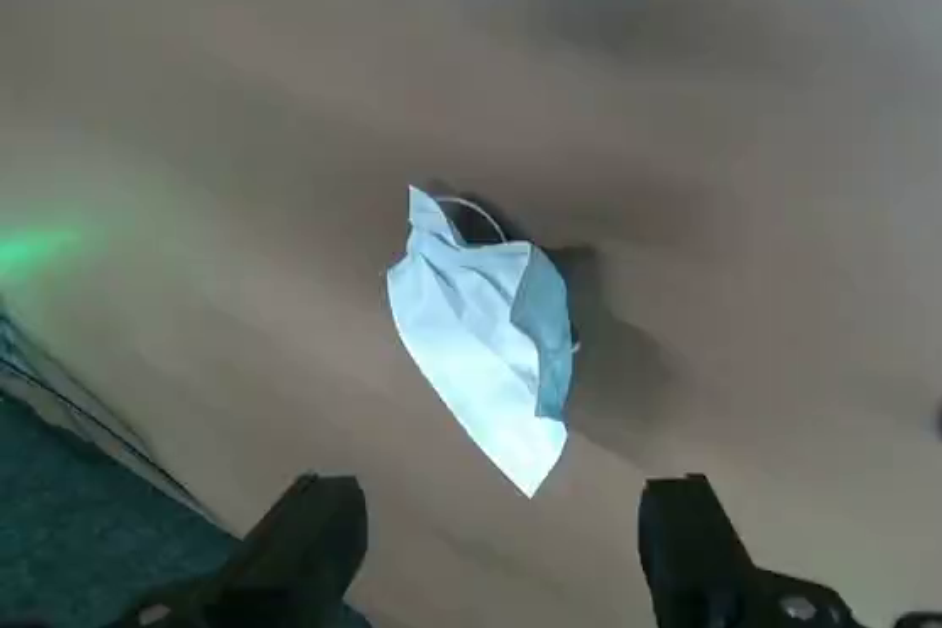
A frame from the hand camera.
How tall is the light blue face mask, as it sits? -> Around 0.064 m
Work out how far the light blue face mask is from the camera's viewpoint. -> Around 0.379 m
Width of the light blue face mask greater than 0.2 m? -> No
